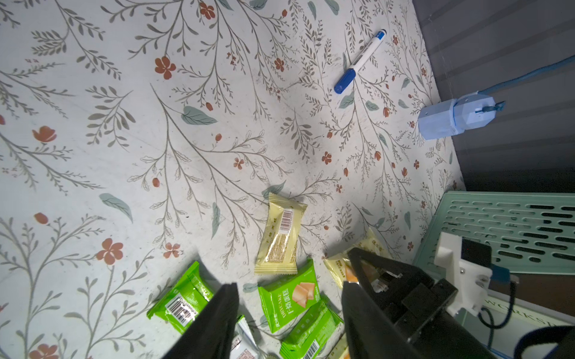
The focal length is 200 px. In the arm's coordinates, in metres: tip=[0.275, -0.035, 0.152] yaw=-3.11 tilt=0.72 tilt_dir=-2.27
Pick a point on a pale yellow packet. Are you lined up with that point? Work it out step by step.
Pale yellow packet: pixel (338, 263)
Going straight down, the gripper lands at: (222, 235)
Gap right in the image ≈ 0.145 m
Gap up in the image ≈ -0.048 m
Image right, in the arm's axes = (cos(yaw), sin(yaw)) = (cos(-3.11), sin(-3.11)) = (-1.000, -0.032)
Image up, in the arm's axes = (-sin(yaw), cos(yaw)) = (0.032, -1.000)
Move = gap right × image right + gap up × image up = 0.145 × (-1.000, -0.032) + (-0.048) × (0.032, -1.000) = (-0.147, 0.043) m
Target = tip + move = (0.275, -0.035) + (-0.147, 0.043) = (0.128, 0.008) m
Distance to move = √((-0.147)² + 0.043²) = 0.153 m
Lined up (within 0.02 m)? 0.153 ≥ 0.02, so no
